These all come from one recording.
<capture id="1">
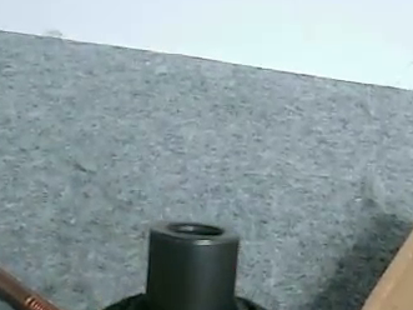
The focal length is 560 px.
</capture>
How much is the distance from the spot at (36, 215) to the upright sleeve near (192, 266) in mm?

211

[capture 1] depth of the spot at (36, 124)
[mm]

376

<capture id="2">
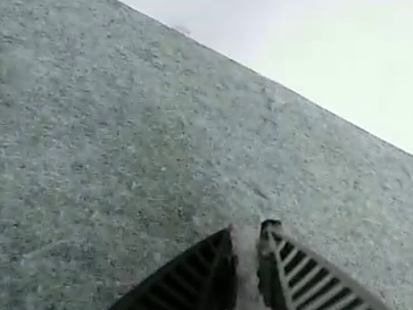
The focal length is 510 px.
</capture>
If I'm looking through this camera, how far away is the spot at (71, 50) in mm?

367

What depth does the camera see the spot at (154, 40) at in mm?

435

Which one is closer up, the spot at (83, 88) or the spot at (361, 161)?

spot at (83, 88)

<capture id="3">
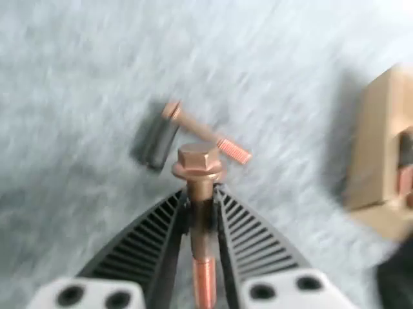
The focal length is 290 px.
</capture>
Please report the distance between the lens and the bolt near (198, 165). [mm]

107

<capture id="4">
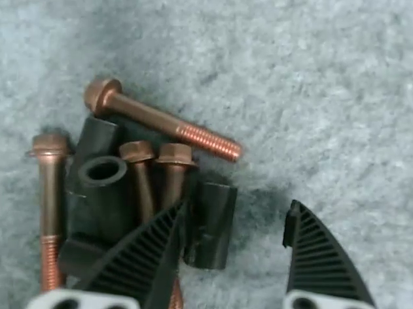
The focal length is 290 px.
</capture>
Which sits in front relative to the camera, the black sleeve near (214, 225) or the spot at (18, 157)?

black sleeve near (214, 225)

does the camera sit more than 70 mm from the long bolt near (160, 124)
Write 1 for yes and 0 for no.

1

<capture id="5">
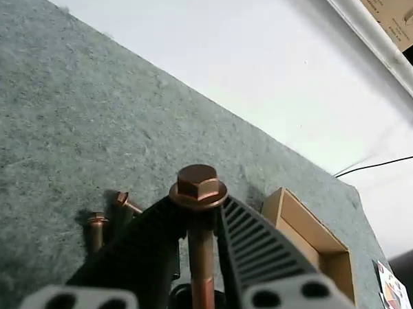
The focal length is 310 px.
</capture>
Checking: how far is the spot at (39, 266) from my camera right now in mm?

224

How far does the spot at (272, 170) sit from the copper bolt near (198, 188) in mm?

473

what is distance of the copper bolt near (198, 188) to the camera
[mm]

116

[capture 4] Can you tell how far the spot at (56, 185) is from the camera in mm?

134

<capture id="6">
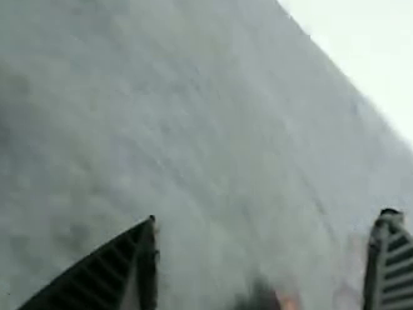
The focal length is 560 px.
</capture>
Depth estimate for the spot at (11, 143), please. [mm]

213

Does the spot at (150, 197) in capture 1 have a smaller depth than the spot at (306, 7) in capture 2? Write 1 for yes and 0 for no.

1

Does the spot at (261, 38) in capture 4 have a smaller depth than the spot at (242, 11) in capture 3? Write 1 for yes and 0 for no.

1

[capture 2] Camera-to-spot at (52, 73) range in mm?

338

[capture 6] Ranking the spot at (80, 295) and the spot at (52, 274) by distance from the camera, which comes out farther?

spot at (52, 274)

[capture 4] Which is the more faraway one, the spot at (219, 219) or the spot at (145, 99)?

spot at (145, 99)

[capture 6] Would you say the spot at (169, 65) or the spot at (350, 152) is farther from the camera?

spot at (350, 152)

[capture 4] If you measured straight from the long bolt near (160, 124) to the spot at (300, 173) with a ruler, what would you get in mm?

64

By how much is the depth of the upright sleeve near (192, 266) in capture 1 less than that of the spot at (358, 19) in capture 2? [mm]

344

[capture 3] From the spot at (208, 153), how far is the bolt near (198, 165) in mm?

6

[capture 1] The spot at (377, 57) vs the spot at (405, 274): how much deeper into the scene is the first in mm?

212

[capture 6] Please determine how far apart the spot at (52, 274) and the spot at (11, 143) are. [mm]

53

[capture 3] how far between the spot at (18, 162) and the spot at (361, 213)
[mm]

243

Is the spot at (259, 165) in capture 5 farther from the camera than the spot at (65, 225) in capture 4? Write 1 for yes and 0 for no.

1

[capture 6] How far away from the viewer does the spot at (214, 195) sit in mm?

285

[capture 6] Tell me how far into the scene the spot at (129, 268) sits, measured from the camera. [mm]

116

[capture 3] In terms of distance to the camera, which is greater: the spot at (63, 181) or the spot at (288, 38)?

spot at (288, 38)

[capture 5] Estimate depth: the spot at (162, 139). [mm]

409

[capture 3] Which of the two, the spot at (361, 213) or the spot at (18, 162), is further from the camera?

spot at (361, 213)

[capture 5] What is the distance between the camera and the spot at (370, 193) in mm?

873

